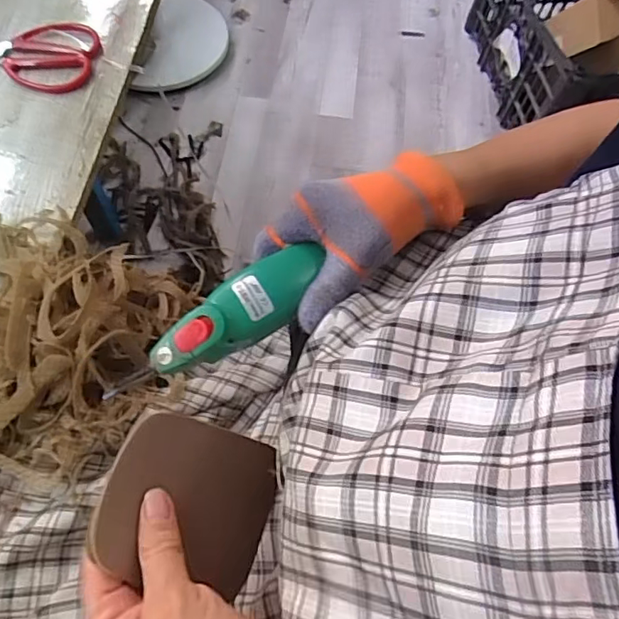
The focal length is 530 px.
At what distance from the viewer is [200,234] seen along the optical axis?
1047 mm

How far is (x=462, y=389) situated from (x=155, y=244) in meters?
0.945

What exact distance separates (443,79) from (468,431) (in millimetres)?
1283

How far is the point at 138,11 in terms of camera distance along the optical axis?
58.5 centimetres

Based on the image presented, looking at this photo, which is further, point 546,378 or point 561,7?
point 561,7

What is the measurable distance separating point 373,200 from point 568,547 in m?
0.223

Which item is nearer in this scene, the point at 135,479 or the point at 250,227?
the point at 135,479

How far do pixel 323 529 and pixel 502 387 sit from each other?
9.2cm

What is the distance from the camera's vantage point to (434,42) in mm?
1331

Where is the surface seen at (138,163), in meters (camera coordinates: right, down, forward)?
(-0.386, -0.333, 1.137)

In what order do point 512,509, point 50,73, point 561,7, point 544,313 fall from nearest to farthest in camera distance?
point 512,509, point 544,313, point 50,73, point 561,7

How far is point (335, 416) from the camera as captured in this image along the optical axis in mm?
255

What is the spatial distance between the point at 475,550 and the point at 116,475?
17.6 cm

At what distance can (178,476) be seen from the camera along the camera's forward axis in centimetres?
29.3

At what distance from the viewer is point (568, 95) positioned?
1045 millimetres

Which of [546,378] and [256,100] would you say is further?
[256,100]

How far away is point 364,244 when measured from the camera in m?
0.323

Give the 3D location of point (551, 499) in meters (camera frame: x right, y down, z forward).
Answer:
(0.068, 0.052, 0.165)

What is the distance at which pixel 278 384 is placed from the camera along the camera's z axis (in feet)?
1.495

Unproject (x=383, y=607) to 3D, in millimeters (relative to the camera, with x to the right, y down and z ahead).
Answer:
(25, 102, 205)

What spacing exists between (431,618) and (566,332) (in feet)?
0.353

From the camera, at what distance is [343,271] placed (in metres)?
0.320

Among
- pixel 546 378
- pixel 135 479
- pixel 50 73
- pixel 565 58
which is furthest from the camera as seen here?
pixel 565 58
